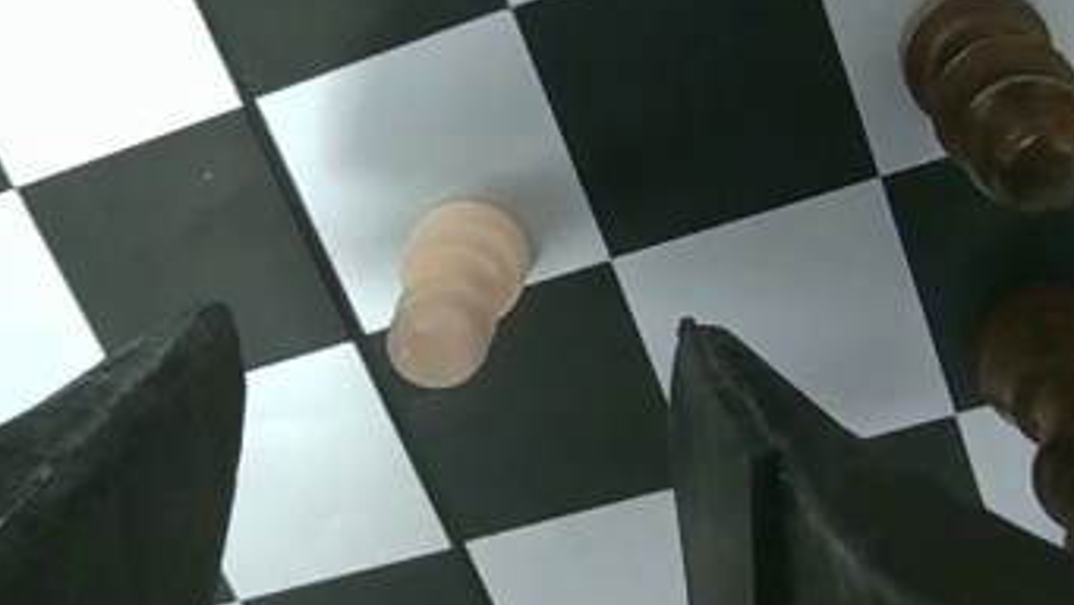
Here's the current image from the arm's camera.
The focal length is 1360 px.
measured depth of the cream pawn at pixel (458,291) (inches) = 6.4
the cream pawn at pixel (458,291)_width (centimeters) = 1.4
